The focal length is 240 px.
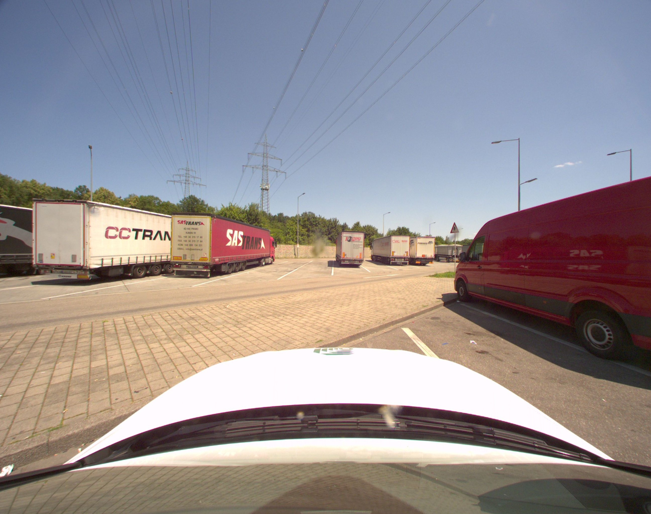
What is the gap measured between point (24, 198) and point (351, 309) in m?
116

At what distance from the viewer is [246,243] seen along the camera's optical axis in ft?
69.0

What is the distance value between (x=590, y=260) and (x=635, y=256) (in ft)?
1.86

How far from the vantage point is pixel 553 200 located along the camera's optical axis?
4.58 meters

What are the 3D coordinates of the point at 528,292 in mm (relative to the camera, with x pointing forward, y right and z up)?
(5023, 4085, -745)

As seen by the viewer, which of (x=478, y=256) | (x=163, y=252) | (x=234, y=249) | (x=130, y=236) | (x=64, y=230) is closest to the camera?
(x=478, y=256)

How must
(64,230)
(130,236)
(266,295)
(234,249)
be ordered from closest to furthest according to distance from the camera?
(266,295), (64,230), (130,236), (234,249)

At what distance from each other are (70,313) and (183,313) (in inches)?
137

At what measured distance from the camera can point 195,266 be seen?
15.3 meters

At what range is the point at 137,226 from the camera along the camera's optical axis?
14.3 meters

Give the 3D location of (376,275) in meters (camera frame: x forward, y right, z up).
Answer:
(18.65, 3.58, -1.48)

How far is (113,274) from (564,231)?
58.7 ft

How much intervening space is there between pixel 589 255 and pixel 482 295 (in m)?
3.22

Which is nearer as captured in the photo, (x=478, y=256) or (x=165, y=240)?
(x=478, y=256)

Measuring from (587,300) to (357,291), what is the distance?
6358mm

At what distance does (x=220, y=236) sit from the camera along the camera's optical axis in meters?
16.3

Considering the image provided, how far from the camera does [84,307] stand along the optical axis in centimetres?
724

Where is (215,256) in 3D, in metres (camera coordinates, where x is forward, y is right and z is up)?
(15.71, -7.37, -0.06)

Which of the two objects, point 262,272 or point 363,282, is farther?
point 262,272

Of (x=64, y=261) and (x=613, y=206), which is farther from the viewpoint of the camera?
(x=64, y=261)

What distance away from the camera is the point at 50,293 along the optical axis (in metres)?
10.0

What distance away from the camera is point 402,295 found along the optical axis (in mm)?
8612

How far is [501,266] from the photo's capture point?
19.4ft
